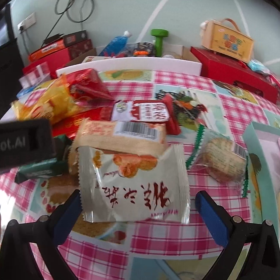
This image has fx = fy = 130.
What is the depth value of the blue bottle seen at <116, 44>, in centimeters? 44 centimeters
How far away from the viewer does the table stand red boxes seen at <229, 71> sit, in centimeters? 29 centimeters
Farther one, the white pastry packet seen at <135, 185> or the green dumbbell seen at <159, 41>? the green dumbbell
From the camera, how far is the surface at <107, 200>, in centimeters? 9 centimeters
Tell which is farther away: the white board seen at <128, 65> or the surface at <236, 150>. the white board seen at <128, 65>
The surface at <138, 92> to the blue bottle seen at <116, 44>, how far, in centimeters? 40 centimeters
The surface at <190, 122> vs the surface at <226, 157>: how much deeper into the scene is the first, in centimeters? 6 centimeters
please estimate depth for the surface at <206, 248>
I need it in centimeters. 8 centimeters
